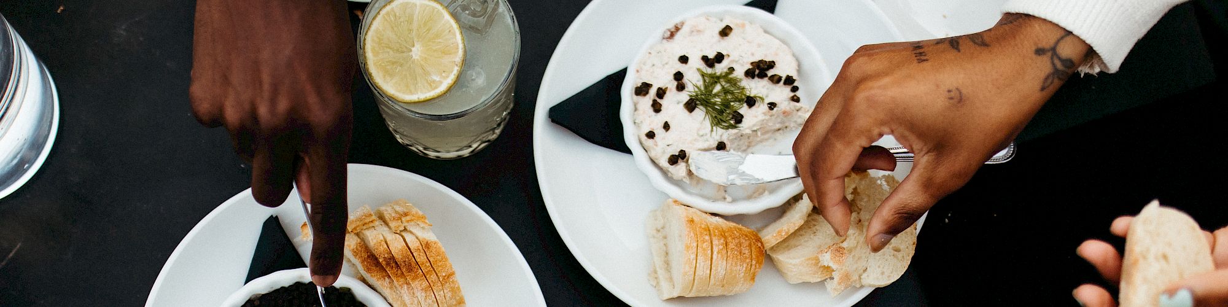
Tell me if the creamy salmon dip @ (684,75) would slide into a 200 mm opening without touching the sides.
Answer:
Yes.
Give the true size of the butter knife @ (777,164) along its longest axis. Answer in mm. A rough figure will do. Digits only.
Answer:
194
